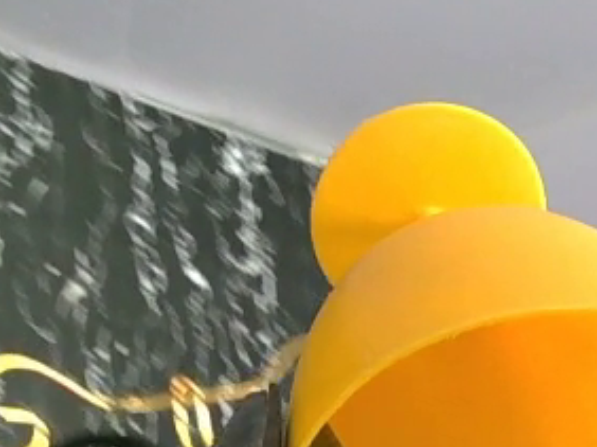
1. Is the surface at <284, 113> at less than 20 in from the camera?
No
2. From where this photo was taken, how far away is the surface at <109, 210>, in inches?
~30.1 in
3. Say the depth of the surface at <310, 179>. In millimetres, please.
~1000 mm
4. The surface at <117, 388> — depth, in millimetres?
~702 mm
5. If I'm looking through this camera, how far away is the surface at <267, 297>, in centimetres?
~87.8 cm
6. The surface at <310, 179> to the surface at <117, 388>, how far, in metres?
~0.393 m
